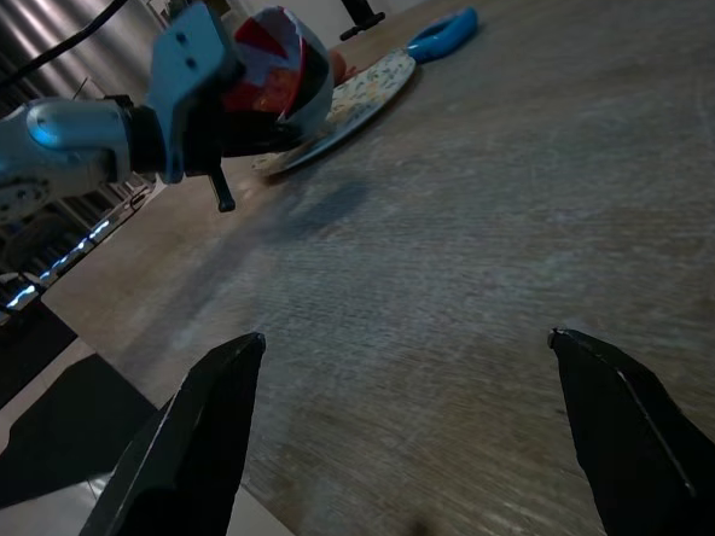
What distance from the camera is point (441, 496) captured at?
125 millimetres

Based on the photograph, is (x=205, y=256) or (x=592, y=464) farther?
(x=205, y=256)

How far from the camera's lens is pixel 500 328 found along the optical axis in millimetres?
156

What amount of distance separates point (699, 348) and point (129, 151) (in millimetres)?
313

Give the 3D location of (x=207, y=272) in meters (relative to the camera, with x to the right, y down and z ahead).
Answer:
(-0.108, 0.003, 0.353)

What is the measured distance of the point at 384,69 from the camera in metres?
0.472

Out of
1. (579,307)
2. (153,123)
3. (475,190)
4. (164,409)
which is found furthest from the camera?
(153,123)

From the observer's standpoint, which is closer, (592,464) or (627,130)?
(592,464)

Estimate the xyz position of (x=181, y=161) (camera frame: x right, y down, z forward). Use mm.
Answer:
(-116, -71, 322)

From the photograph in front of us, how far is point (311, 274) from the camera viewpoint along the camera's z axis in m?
0.258

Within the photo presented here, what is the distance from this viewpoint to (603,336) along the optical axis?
0.133 metres

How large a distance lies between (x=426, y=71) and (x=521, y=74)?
0.445ft

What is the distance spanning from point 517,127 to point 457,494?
19.1 cm

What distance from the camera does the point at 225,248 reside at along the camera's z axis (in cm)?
37.0

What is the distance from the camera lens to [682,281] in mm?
132

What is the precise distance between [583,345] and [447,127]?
0.771 ft

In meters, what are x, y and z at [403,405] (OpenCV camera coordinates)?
(0.015, 0.043, 0.154)

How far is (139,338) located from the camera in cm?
32.9

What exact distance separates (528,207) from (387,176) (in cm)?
11.9

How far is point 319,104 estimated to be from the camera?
0.368 meters

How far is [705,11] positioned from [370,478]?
26.2cm

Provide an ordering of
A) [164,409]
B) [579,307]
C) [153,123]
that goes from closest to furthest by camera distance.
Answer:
[164,409]
[579,307]
[153,123]
